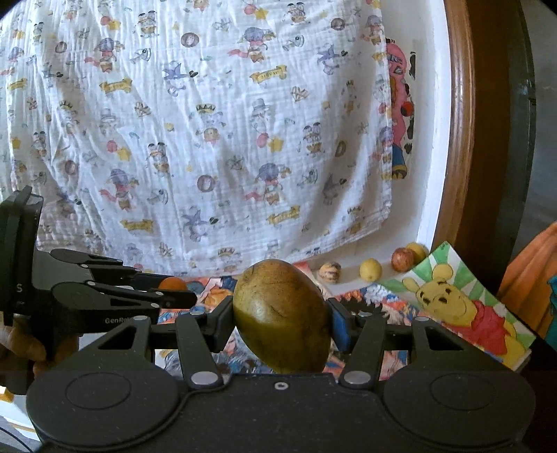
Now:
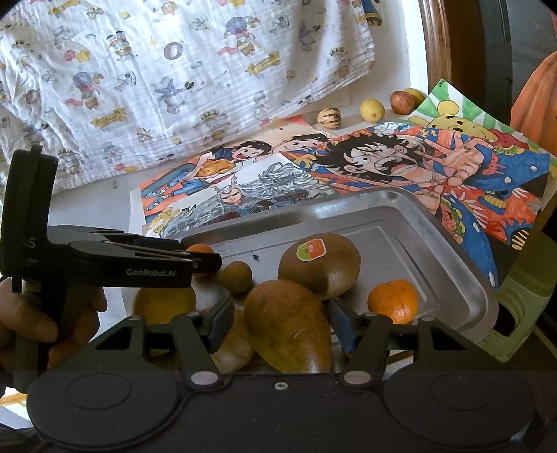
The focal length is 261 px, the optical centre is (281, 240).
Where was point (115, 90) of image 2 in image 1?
[148, 201]
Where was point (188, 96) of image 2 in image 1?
[210, 230]
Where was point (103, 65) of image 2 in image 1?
[141, 172]
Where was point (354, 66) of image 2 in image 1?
[367, 223]
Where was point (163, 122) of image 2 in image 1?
[184, 246]
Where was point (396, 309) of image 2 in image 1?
out of view
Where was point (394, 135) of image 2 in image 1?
[380, 304]
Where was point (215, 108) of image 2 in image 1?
[232, 247]
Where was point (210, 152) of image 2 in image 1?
[219, 278]
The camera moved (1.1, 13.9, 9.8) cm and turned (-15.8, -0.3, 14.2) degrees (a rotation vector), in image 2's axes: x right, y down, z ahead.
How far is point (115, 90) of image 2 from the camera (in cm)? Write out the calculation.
Match in image 1: (148, 201)
Lens distortion: too large to triangulate
Depth by eye ≈ 34.5 cm
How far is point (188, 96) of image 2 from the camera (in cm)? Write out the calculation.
Match in image 1: (210, 230)
Lens distortion: too large to triangulate
Depth by eye ≈ 40.6 cm
